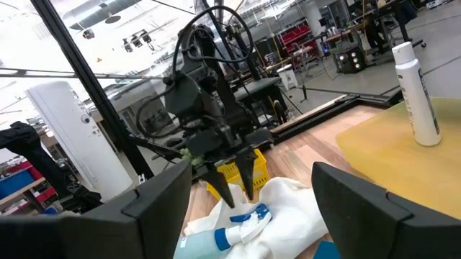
How long does the white bottle at 425,124 measure from end to end?
18.4 centimetres.

Estimate, in the real 3D scene, the distance from the white bottle at 425,124 to the round cap at 402,50.
13.3 centimetres.

Depth reading at the round cap at 402,50?
38.2 centimetres.

